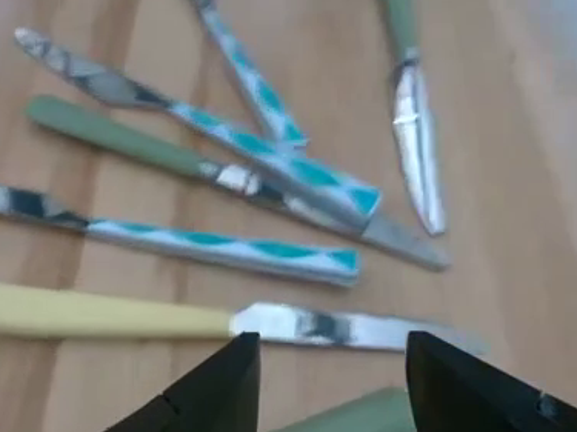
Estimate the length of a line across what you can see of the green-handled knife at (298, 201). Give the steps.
Physical size ≈ 21.2 cm
Edge pixels: (30, 103), (444, 255)
Size in the image = √((444 - 30)² + (255 - 103)²) = 441 px
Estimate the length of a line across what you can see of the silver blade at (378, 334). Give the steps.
Physical size ≈ 10.4 cm
Edge pixels: (234, 318), (484, 346)
Size in the image = √((484 - 234)² + (346 - 318)²) = 252 px
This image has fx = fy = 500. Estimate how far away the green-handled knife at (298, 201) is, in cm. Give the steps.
Depth = focal length × physical size / size in the image = 500 × 21.2 / 441 = 24.0 cm
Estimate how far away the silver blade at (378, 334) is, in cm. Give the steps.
Depth = focal length × physical size / size in the image = 500 × 10.4 / 252 = 20.6 cm
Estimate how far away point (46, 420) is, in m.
0.18
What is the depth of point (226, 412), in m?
0.07
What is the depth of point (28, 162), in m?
0.23
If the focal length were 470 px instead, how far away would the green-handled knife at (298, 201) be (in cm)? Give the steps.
Depth = focal length × physical size / size in the image = 470 × 21.2 / 441 = 22.6 cm
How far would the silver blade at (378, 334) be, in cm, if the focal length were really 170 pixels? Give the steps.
Depth = focal length × physical size / size in the image = 170 × 10.4 / 252 = 7.0 cm
